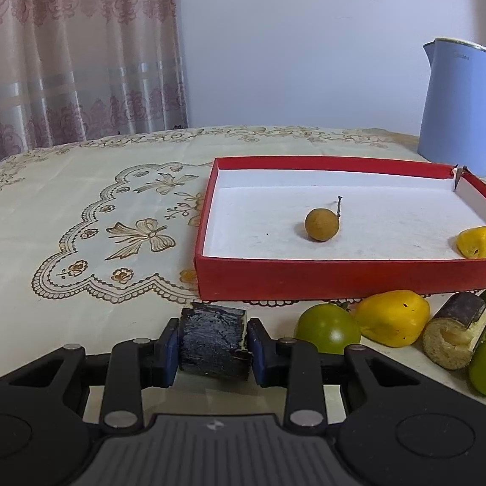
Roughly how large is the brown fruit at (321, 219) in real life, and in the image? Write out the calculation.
True span ~ 2.6 cm
Edge pixels: (321, 208), (321, 241)
Span in pixels = 241 - 208 = 33 px
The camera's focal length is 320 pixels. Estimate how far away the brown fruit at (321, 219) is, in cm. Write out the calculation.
Distance from the camera = focal length * true span / span in pixels = 320 * 2.6 / 33 = 25.2 cm
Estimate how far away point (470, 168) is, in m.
0.391
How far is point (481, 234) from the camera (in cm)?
20.0
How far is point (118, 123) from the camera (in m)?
1.102
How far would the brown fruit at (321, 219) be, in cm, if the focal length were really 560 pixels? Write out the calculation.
Distance from the camera = focal length * true span / span in pixels = 560 * 2.6 / 33 = 44.1 cm
